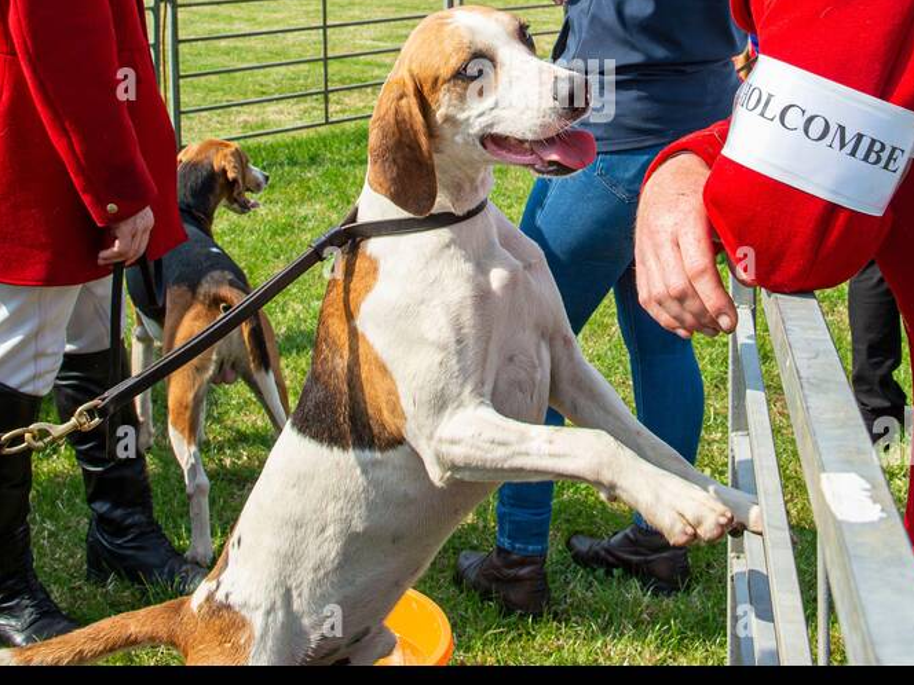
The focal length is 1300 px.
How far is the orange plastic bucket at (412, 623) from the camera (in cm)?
317.6
